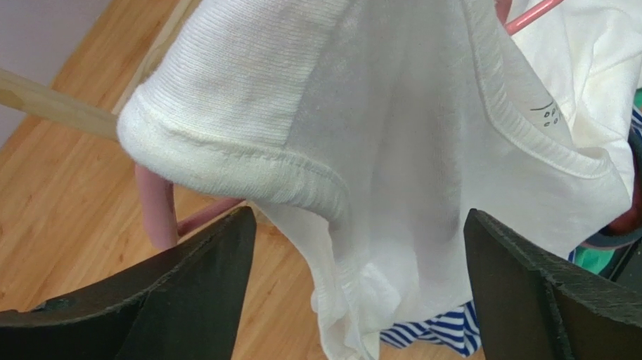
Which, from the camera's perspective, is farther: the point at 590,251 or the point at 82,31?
the point at 82,31

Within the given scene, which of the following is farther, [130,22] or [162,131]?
[130,22]

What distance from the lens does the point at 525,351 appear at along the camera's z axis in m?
0.09

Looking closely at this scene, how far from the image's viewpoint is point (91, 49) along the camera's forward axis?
676 mm

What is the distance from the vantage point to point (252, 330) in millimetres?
535

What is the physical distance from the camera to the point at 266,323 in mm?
531

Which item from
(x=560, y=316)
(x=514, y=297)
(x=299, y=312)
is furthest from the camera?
(x=299, y=312)

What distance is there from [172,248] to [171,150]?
32 millimetres

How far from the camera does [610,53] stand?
11.05 inches

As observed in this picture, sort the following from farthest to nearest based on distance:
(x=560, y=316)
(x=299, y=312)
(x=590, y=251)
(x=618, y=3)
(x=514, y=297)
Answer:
(x=299, y=312) > (x=590, y=251) > (x=618, y=3) > (x=514, y=297) > (x=560, y=316)

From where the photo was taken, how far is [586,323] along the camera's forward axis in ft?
0.22

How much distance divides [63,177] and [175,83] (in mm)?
648

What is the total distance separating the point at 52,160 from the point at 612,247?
68.1 centimetres

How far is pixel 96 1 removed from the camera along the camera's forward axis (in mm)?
666

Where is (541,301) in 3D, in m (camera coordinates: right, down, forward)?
(0.042, 0.023, 0.084)

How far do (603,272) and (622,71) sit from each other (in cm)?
24.8

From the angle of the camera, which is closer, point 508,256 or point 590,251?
point 508,256

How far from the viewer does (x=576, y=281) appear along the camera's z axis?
84 millimetres

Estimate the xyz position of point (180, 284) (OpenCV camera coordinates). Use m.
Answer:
(-0.027, 0.020, 0.092)

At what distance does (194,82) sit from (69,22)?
0.68 metres

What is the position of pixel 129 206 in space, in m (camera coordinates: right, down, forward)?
(-0.244, 0.034, 0.612)

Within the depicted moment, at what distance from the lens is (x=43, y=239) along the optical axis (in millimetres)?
641

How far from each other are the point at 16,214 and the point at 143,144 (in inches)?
27.24
